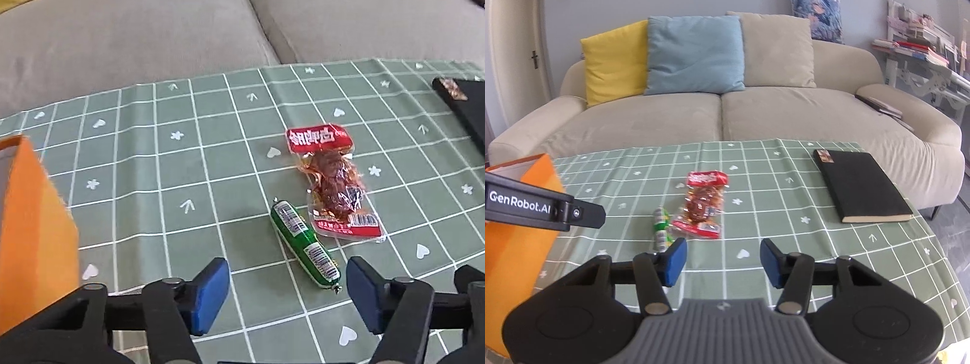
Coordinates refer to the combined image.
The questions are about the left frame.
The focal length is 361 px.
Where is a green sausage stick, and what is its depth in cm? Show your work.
Location: (305, 245)
Endpoints: (293, 253), (316, 235)
Apparent span = √((316 − 293)² + (253 − 235)²) = 29 px
Physical span ≈ 2.3 cm
Depth = focal length × physical span ÷ apparent span = 361 × 2.3 ÷ 29 = 28.6 cm
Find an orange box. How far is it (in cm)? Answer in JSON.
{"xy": [35, 224], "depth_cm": 19.1}
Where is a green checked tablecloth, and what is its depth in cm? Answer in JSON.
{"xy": [189, 166], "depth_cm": 34.3}
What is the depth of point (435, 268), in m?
0.286
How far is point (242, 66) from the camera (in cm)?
48.6
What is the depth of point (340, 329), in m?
0.247
